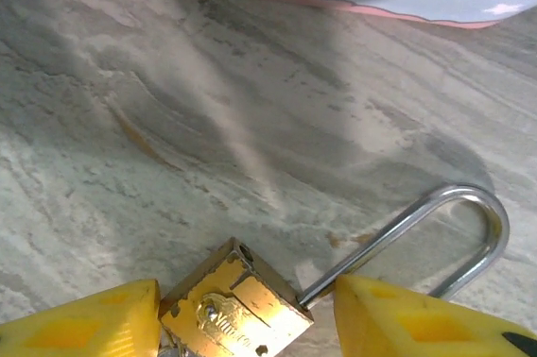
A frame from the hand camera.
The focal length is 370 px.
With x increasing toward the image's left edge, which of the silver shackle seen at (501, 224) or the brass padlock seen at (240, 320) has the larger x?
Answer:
the brass padlock
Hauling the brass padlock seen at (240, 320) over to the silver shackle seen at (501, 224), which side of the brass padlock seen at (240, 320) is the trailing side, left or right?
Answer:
left
